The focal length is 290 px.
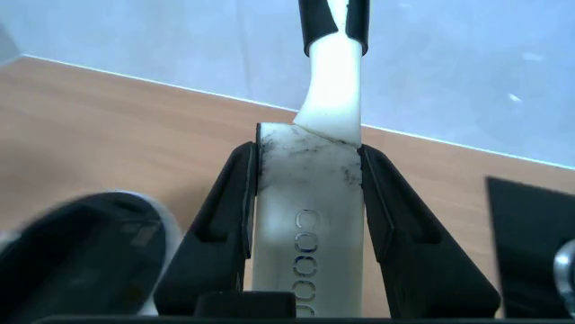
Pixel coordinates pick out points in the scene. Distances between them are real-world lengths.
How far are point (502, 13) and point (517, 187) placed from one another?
309 millimetres

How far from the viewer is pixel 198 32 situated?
645 millimetres

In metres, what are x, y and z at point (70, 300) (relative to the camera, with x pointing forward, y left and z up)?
(0.213, 0.157, -0.102)

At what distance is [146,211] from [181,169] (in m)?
0.337

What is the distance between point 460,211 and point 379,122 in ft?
0.777

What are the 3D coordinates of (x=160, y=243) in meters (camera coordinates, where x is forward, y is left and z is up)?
(0.243, 0.104, -0.068)

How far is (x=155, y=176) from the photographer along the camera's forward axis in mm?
578

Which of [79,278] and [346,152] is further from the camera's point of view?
[79,278]

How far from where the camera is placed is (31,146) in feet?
2.176

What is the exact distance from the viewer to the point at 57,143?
669 mm

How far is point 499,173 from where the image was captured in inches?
22.45

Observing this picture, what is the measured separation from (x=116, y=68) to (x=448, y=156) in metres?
0.877

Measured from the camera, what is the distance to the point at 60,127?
71.6 cm

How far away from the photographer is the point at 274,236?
11.6 cm

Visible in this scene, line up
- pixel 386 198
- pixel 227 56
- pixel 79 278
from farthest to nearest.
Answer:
pixel 227 56
pixel 79 278
pixel 386 198

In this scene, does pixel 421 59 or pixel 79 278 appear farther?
pixel 421 59

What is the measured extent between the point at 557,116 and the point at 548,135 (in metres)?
0.042

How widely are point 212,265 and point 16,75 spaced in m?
1.171

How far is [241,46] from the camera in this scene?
2.072 ft

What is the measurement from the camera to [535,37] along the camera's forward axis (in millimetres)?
443

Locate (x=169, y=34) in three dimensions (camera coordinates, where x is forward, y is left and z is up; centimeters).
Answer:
(67.6, 26.8, 29.2)

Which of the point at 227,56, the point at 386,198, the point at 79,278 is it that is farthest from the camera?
the point at 227,56

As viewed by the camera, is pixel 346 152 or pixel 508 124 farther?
pixel 508 124
